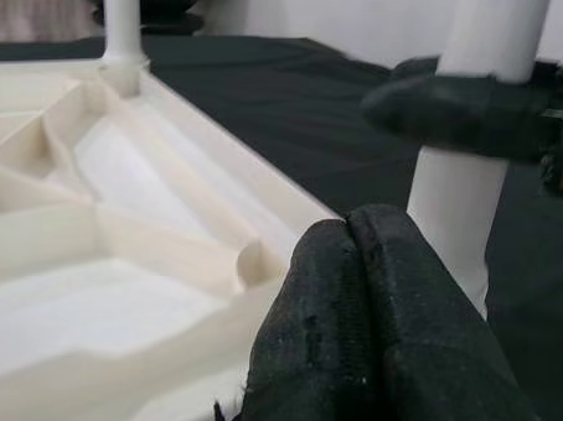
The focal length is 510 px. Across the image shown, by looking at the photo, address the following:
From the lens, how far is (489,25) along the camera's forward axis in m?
0.16

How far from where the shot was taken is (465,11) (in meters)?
0.17

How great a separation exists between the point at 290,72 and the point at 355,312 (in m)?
0.76

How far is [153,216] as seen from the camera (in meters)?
0.31

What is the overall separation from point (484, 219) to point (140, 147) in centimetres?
28.2

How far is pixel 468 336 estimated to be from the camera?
2.42 inches

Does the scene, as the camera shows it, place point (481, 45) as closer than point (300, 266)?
No

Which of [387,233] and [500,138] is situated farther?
[500,138]

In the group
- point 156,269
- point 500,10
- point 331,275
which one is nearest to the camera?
point 331,275

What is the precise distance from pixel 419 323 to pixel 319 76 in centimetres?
75.9

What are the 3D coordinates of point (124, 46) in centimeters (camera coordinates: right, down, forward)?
(-16.4, -17.2, 53.5)

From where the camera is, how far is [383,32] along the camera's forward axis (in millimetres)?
833

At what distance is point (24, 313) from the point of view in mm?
246

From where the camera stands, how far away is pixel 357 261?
7.7cm

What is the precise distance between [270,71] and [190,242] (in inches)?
22.80

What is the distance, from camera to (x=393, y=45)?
32.35 inches

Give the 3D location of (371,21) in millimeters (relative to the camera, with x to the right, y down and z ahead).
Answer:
(155, -326, 846)

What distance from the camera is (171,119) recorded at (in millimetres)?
444

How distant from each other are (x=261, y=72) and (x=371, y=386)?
2.506 feet

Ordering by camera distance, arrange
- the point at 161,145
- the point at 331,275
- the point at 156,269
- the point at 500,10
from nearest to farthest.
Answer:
the point at 331,275
the point at 500,10
the point at 156,269
the point at 161,145

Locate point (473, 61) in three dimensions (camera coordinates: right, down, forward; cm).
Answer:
(6.6, -5.1, 16.7)

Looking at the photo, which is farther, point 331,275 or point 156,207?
point 156,207
